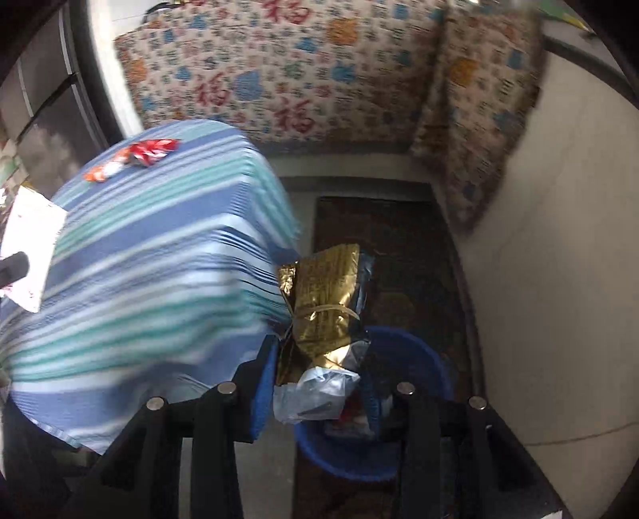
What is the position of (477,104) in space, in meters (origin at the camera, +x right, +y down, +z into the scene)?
(0.359, -0.380, 0.350)

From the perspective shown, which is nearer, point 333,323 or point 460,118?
point 333,323

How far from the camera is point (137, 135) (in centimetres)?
44.2

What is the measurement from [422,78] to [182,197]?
2.249ft

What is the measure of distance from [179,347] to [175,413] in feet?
0.509

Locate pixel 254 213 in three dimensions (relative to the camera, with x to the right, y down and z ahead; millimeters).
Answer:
(-77, -80, 300)

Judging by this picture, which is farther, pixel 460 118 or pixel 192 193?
pixel 460 118

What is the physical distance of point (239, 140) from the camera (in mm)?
345

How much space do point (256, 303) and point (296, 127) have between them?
23.37 inches

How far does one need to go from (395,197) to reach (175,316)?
0.909 m

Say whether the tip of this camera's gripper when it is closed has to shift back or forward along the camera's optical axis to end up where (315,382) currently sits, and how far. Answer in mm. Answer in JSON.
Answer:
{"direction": "back", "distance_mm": 36}

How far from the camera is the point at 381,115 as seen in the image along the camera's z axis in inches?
23.67

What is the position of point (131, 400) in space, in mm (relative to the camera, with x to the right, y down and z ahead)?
(-173, 118, 161)

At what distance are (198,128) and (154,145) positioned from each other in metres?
0.140

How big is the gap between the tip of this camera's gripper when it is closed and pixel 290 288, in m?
0.034

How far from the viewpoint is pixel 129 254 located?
21.9 cm

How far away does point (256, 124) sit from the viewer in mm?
642

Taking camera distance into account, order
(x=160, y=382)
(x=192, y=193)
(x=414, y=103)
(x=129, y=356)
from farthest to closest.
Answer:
(x=414, y=103)
(x=192, y=193)
(x=160, y=382)
(x=129, y=356)

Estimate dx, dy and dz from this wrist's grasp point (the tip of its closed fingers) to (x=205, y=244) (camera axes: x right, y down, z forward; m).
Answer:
(-0.108, -0.068, 0.094)

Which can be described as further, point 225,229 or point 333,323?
point 225,229

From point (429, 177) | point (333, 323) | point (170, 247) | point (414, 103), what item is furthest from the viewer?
point (429, 177)

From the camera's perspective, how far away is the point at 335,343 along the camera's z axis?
103mm

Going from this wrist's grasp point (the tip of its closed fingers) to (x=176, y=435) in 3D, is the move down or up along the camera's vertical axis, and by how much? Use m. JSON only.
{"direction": "down", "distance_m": 0.018}

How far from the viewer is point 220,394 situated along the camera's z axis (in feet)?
0.247

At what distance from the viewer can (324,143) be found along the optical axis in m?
0.703

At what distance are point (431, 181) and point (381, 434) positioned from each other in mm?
943

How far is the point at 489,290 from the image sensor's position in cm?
48.5
